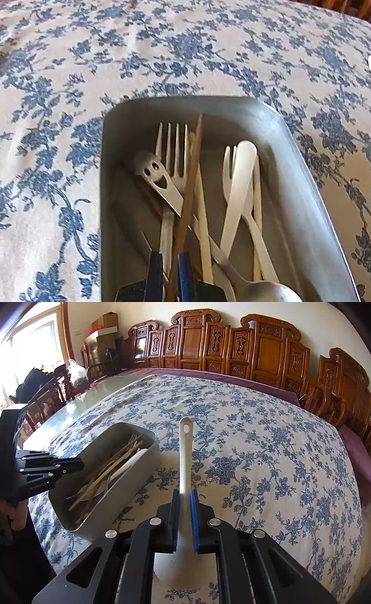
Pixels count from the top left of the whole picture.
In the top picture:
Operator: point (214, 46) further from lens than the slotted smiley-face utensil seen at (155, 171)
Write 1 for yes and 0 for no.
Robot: 1
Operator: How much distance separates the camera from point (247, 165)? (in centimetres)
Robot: I'd estimate 20.1 centimetres.
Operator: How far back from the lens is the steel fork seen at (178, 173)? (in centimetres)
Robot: About 20.8 centimetres from the camera.
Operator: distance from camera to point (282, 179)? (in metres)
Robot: Somewhere near 0.203 metres.
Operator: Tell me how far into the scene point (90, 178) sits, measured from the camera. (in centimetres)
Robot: Somewhere near 21.8 centimetres.
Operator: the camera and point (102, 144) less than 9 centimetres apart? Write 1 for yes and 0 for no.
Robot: 0
